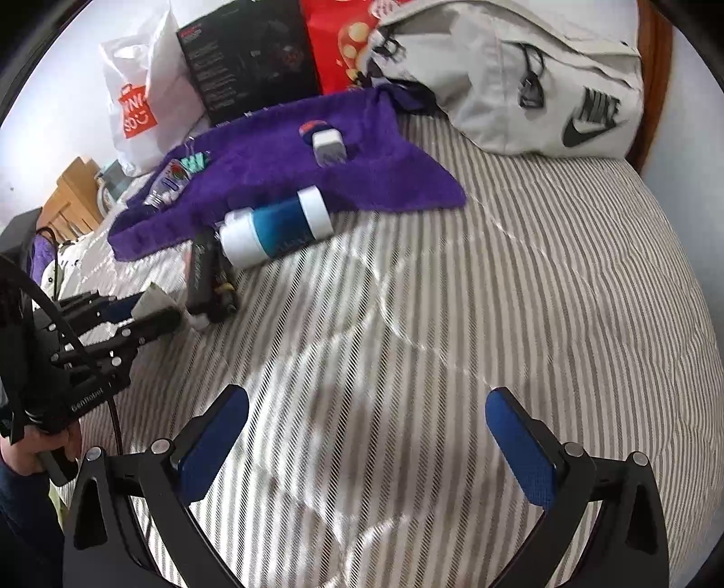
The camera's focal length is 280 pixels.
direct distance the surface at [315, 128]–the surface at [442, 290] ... 230 millimeters
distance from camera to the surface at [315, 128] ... 253 millimeters
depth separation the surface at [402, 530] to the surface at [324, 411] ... 35 millimeters
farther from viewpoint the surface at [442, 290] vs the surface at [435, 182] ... the surface at [435, 182]
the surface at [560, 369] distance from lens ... 127 millimeters
